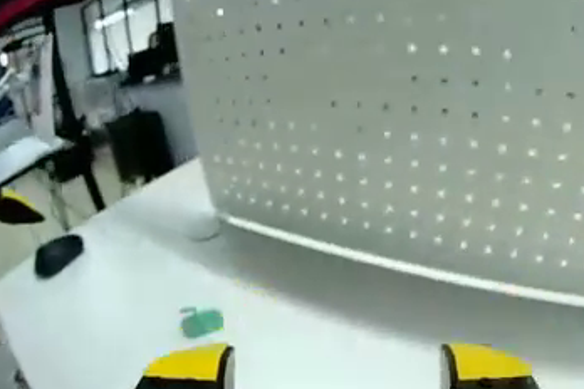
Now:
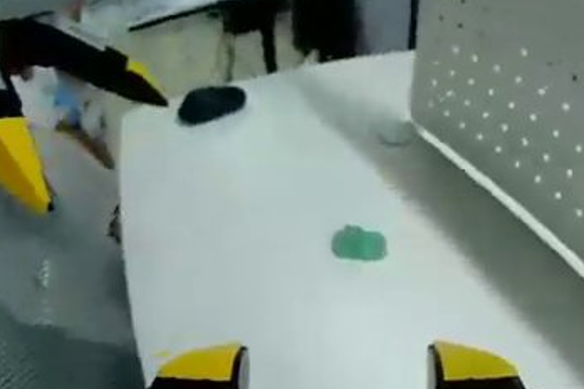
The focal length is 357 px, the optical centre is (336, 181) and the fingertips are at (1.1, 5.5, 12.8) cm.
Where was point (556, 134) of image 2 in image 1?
[340, 179]
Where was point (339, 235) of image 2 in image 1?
[185, 322]
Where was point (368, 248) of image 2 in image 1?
[209, 323]
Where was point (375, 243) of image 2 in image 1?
[213, 318]
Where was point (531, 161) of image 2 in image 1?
[328, 209]
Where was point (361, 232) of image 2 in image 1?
[199, 313]
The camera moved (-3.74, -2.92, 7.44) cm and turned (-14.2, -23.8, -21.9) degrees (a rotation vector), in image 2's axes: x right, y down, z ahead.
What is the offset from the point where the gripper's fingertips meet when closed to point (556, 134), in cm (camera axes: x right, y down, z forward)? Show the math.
In image 1: (340, 179)
Lens distortion: too large to triangulate
Depth by eye ≈ 26.3 cm
Right of the camera ≈ 18.9 cm
Down from the camera ≈ -4.0 cm
From the fingertips = (right, down, depth) - fingertips = (18.9, -4.0, 26.3) - (1.1, 5.5, 12.8) = (17.8, -9.5, 13.5) cm
Between the fingers? no
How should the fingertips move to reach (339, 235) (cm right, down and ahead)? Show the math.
In image 1: (185, 322)
Lens distortion: too large to triangulate
Depth by eye ≈ 29.6 cm
Right of the camera = (x - centre x) * depth / focal length = (339 - 336) * 29.6 / 357 = 0.2 cm
Down from the camera = (y - centre y) * depth / focal length = (235 - 181) * 29.6 / 357 = 4.5 cm
From the fingertips = (right, down, depth) - fingertips = (0.2, 4.5, 29.6) - (1.1, 5.5, 12.8) = (-0.9, -1.0, 16.8) cm
Between the fingers? no
